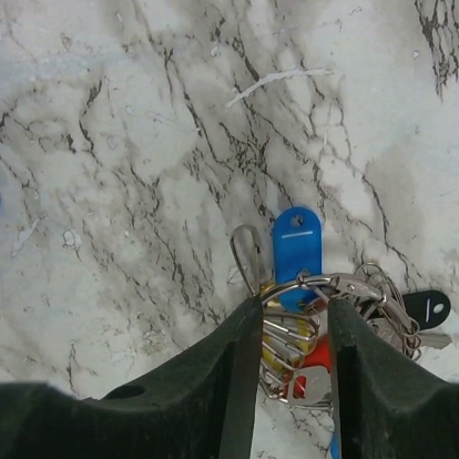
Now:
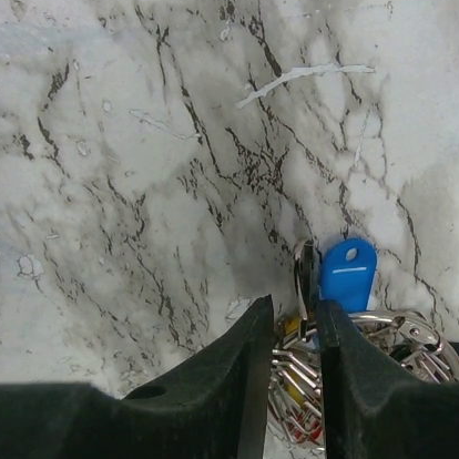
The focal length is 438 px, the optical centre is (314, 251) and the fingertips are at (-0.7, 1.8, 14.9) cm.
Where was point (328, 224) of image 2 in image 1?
[307, 199]
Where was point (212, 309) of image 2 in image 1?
[215, 275]
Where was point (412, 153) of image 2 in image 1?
[371, 137]
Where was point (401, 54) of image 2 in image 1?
[352, 58]
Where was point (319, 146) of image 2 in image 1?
[294, 135]
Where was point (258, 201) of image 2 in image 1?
[248, 181]
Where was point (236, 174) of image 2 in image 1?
[229, 159]
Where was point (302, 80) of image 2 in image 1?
[275, 83]
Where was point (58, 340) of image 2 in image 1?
[93, 303]
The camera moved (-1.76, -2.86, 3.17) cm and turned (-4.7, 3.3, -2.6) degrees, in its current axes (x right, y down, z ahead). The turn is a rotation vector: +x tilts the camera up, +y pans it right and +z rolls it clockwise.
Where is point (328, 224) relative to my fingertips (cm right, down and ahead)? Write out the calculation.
Same point in image 1: (307, 199)
Lens distortion: small
Corrected for the turn = (307, 199) rotated by (4.7, -3.3, 2.6) degrees = (285, 161)
Shift in y = 161 - 224 = -63 px
Pixels from centre = 161 - 251 = -90 px
Depth = (focal length * move down - pixels from centre * move ahead) / shift = (438 * (-2.86) - (-90) * 3.17) / (-63) = (-1252.68 - (-285.3)) / (-63) = -967.38 / (-63) = 15.4 cm
Right of the camera = (x - centre x) * depth / focal length = (328 - 314) * 15.4 / 438 = 0.5 cm
Down from the camera = (y - centre y) * depth / focal length = (224 - 251) * 15.4 / 438 = -0.9 cm
Offset = (right, down, depth) - fingertips = (0.5, -0.9, 15.4) - (-0.7, 1.8, 14.9) = (1.2, -2.7, 0.5) cm
Between the fingers? no
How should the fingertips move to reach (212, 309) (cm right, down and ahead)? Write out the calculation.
Same point in image 1: (215, 275)
Lens distortion: small
Corrected for the turn = (215, 275) rotated by (4.7, -3.3, 2.6) degrees = (188, 234)
Shift in y = 234 - 309 = -75 px
Pixels from centre = 234 - 251 = -17 px
Depth = (focal length * move down - pixels from centre * move ahead) / shift = (438 * (-2.86) - (-17) * 3.17) / (-75) = (-1252.68 - (-53.89)) / (-75) = -1198.79 / (-75) = 16.0 cm
Right of the camera = (x - centre x) * depth / focal length = (212 - 314) * 16.0 / 438 = -3.7 cm
Down from the camera = (y - centre y) * depth / focal length = (309 - 251) * 16.0 / 438 = 2.1 cm
Offset = (right, down, depth) - fingertips = (-3.7, 2.1, 16.0) - (-0.7, 1.8, 14.9) = (-3.0, 0.3, 1.1) cm
Between the fingers? maybe
